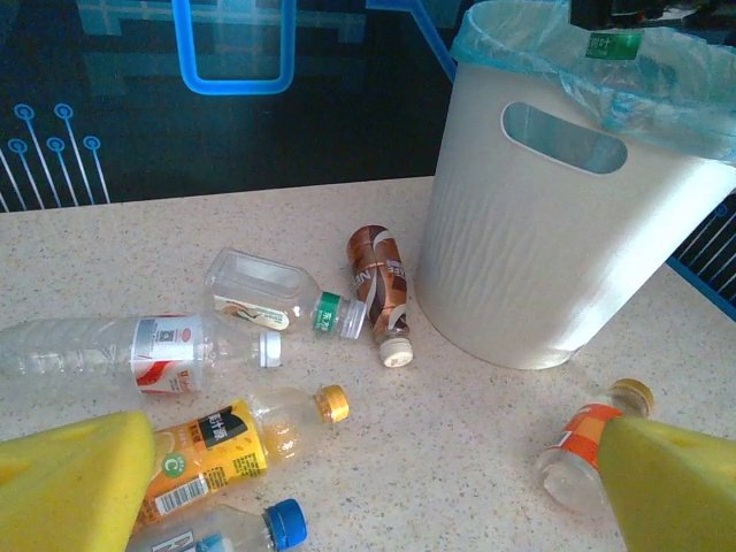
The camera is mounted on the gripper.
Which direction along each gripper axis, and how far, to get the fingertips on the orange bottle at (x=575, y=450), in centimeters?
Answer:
right: 16.3 cm, down: 21.6 cm, forward: 19.1 cm
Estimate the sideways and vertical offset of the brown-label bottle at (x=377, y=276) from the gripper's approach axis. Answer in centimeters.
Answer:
right: 0.2 cm, down: 14.9 cm
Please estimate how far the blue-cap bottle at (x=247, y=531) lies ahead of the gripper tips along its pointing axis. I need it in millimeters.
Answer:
118 mm
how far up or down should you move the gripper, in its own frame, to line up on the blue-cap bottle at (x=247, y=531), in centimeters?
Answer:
down: 21.5 cm
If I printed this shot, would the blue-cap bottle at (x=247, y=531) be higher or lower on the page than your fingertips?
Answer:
lower
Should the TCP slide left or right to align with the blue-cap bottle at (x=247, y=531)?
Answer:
left
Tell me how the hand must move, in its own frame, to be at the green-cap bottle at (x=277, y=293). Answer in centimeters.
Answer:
left: 9.7 cm, down: 14.6 cm, forward: 32.0 cm
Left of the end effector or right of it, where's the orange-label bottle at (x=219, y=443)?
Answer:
left
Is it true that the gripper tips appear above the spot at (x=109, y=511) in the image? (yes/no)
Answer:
yes
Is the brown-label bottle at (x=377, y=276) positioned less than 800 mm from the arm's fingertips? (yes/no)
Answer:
yes
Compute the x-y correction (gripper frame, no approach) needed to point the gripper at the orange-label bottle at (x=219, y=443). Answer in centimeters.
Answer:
left: 11.2 cm, down: 18.1 cm
